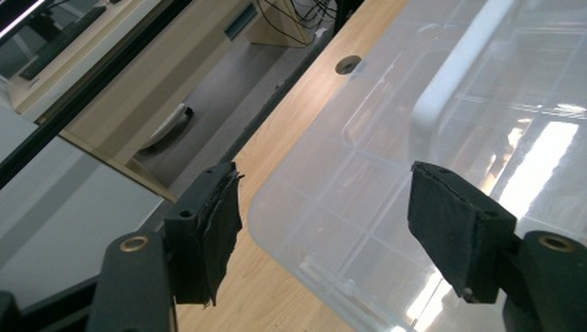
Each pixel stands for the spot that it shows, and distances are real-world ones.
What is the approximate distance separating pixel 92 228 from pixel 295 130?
1.209 meters

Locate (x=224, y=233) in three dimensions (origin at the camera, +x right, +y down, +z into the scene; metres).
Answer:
(-0.020, 0.020, 0.087)

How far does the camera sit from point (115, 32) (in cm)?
112.8

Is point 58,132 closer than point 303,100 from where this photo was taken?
No

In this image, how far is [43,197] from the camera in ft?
3.704

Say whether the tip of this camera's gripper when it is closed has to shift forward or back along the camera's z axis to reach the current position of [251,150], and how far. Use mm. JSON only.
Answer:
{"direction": "forward", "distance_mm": 426}

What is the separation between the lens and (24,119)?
40.56 inches

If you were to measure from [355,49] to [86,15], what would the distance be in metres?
1.398

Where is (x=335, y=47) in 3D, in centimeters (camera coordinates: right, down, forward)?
(8.5, -23.1, 59.0)

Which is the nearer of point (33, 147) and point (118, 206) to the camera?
point (33, 147)

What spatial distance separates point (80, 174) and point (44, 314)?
137.8cm

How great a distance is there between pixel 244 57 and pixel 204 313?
73.12 inches

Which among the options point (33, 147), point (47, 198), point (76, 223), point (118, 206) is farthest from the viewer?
point (118, 206)

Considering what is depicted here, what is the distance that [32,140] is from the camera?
82.2 cm

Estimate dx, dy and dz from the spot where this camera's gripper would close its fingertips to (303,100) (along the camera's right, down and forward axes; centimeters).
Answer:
(1.0, -12.4, 43.3)

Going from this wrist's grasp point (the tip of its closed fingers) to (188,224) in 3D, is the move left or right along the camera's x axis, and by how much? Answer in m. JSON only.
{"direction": "left", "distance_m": 0.034}

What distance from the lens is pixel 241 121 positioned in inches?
64.11

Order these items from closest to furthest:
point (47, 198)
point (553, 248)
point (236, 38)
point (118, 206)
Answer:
1. point (553, 248)
2. point (47, 198)
3. point (118, 206)
4. point (236, 38)

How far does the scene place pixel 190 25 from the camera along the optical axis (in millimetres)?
1325

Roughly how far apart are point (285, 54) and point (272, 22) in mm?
195

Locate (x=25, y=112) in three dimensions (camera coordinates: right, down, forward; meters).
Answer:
(-0.923, -0.181, 1.028)

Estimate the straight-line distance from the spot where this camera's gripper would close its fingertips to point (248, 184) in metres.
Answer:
0.389

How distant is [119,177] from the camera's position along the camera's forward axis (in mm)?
1288

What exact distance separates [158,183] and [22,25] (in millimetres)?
871

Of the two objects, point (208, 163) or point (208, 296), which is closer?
point (208, 296)

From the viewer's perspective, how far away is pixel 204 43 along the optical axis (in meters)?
1.386

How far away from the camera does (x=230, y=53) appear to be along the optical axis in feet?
6.968
